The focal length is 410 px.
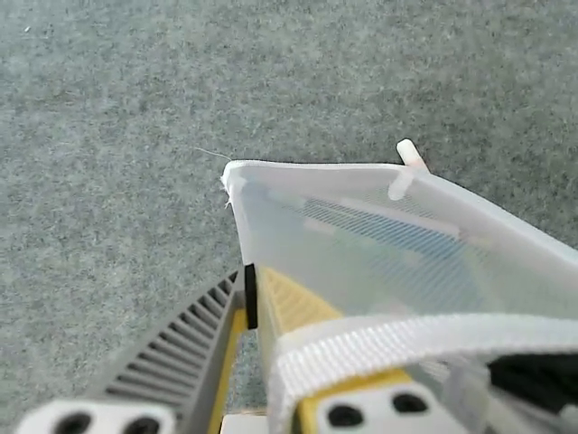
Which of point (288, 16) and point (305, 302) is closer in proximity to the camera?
point (305, 302)

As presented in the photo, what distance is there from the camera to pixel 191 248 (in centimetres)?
27.7

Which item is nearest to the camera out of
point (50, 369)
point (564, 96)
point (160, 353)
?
point (160, 353)

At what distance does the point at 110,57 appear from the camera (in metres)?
0.281

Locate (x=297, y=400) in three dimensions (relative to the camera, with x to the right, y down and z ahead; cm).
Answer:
(0.3, 3.0, 6.6)

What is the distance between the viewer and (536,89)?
0.971ft

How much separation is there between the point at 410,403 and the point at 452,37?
29.8 cm

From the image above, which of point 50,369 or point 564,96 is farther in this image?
point 564,96

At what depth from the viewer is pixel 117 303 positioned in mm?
273

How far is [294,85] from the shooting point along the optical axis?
11.29 inches

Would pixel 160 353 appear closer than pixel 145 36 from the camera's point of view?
Yes

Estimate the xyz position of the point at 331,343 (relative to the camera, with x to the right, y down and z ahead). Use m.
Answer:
(0.009, 0.023, 0.074)

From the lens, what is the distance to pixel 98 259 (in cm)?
27.4

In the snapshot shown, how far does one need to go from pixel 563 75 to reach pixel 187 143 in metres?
0.274

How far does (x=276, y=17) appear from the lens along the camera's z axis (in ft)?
0.947

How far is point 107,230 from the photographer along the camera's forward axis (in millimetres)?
275

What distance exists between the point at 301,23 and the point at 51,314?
259mm

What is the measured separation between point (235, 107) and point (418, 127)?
0.129m

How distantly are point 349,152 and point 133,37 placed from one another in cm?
16.8

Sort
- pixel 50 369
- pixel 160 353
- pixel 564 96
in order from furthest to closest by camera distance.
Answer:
pixel 564 96
pixel 50 369
pixel 160 353

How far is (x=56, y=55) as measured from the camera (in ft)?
0.916

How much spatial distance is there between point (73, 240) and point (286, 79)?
181 millimetres

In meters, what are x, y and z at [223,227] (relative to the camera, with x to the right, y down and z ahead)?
(-0.038, 0.010, 0.279)
